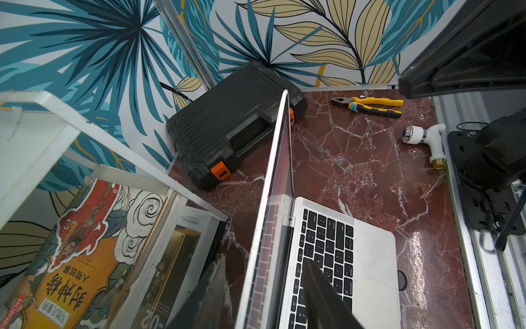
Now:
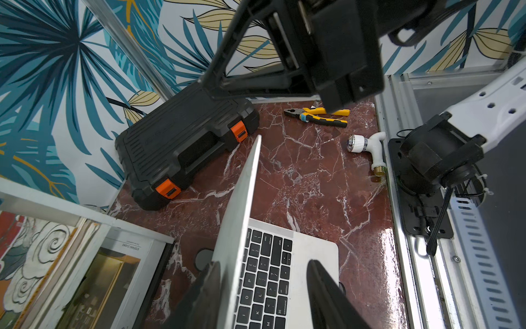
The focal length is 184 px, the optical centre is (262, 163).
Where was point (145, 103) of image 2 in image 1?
[189, 89]
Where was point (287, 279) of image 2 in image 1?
[351, 263]
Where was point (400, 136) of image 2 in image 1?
[461, 128]
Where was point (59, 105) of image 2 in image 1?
[124, 88]
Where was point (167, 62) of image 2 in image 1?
[213, 48]
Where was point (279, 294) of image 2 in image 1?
[345, 276]
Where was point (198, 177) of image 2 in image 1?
[245, 162]
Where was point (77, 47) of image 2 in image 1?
[139, 33]
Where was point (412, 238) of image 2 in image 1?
[476, 232]
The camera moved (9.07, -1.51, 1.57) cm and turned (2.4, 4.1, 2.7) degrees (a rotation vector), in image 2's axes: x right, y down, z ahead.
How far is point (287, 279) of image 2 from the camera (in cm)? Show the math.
Match in image 1: (351, 263)
Lens distortion: small, but non-square pixels can throw off triangulation
Depth ~ 28.7 cm
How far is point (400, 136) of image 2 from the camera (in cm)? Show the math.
Match in image 1: (461, 128)
Lens distortion: small
Corrected for the turn = (461, 128) rotated by (-2.4, -4.1, -2.7) degrees = (432, 130)
Disparity in x = 432 - 400 = 32 px
Pixels from centre = 432 - 262 = 170 px
Depth = (focal length * move right - pixels from centre * move ahead) / disparity = (184 * 9.07 - 170 * 1.57) / 32 = (1668.88 - 266.9) / 32 = 1401.98 / 32 = 43.8 cm
